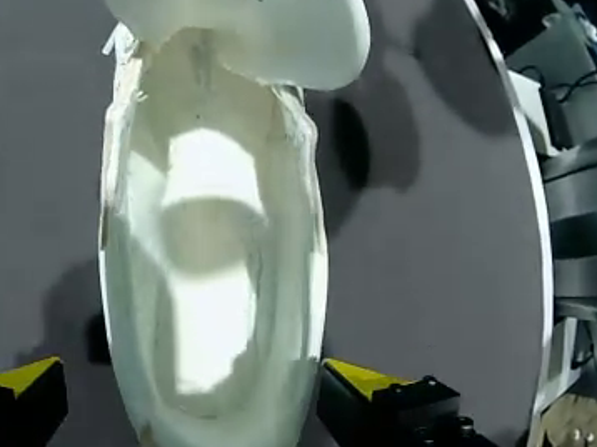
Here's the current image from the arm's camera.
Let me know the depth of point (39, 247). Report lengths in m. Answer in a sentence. Relative to the camera, point (39, 247) sits at a depth of 0.163 m.
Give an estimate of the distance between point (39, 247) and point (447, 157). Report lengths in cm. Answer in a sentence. Point (39, 247) and point (447, 157) are 30.6 cm apart.
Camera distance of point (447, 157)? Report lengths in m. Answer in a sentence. Point (447, 157) is at a depth of 0.277 m.
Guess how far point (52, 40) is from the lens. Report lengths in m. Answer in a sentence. Point (52, 40) sits 0.180 m from the camera.
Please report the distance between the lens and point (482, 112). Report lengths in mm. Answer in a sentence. In camera coordinates, point (482, 112) has a depth of 310 mm.
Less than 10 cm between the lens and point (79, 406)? No
